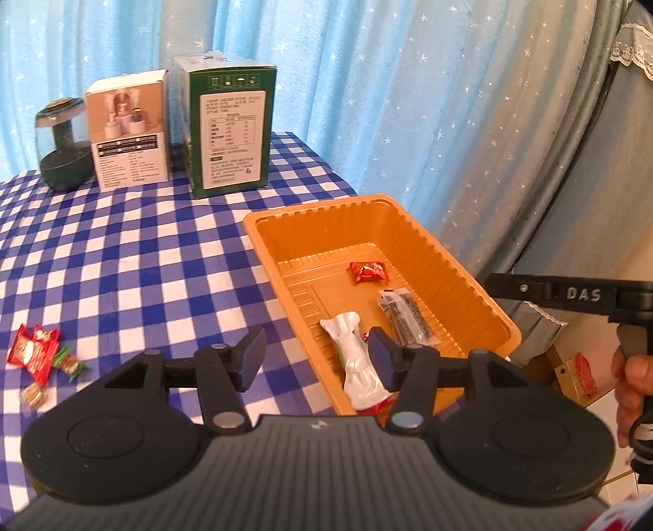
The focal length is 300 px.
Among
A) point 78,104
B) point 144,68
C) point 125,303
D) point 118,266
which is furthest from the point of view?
point 144,68

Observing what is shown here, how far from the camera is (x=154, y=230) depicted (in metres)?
0.381

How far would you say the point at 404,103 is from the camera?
723 millimetres

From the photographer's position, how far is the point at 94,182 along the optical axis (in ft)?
1.461

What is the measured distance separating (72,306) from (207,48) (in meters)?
0.563

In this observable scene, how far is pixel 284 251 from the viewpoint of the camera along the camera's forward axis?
37.4cm

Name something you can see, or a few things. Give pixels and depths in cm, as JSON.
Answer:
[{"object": "white box", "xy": [131, 131], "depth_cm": 39.2}, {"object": "green box", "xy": [229, 127], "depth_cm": 39.5}, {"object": "red candy", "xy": [368, 271], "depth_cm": 37.2}, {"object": "white-and-red wrapped snack", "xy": [356, 362], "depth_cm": 26.5}, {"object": "orange plastic tray", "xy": [435, 277], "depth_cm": 35.3}]

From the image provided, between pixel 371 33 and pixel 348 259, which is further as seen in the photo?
pixel 371 33

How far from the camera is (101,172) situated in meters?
0.412

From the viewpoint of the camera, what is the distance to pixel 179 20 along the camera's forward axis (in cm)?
43.1

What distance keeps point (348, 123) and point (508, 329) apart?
67.5 cm

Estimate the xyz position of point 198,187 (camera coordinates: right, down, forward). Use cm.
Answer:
(-18.3, -10.9, 43.7)

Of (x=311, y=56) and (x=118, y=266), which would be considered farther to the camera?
(x=311, y=56)

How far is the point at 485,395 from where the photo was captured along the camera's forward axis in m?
0.063

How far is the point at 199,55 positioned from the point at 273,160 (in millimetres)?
269

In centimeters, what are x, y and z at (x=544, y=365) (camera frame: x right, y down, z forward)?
(103.1, 48.7, 104.1)

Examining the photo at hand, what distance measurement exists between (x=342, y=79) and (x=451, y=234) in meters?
0.774

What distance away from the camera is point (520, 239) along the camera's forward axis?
1.034m
